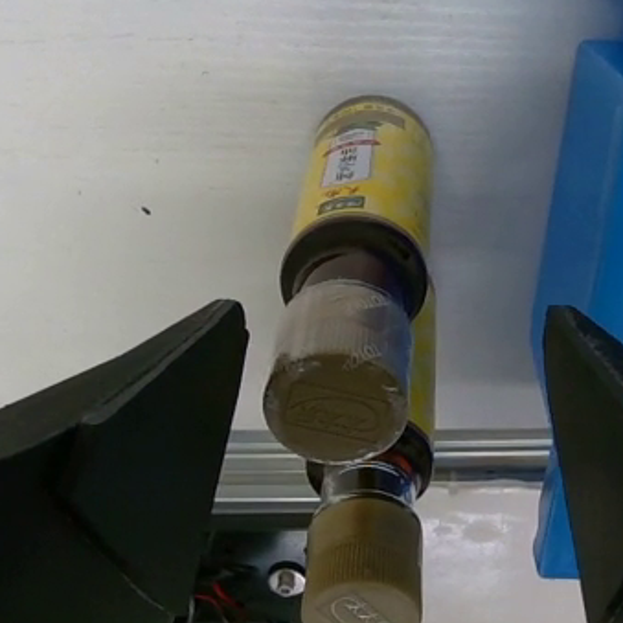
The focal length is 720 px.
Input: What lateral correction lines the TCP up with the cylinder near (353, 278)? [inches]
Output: left 0.3
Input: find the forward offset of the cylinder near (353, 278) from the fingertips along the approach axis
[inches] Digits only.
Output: 0.4
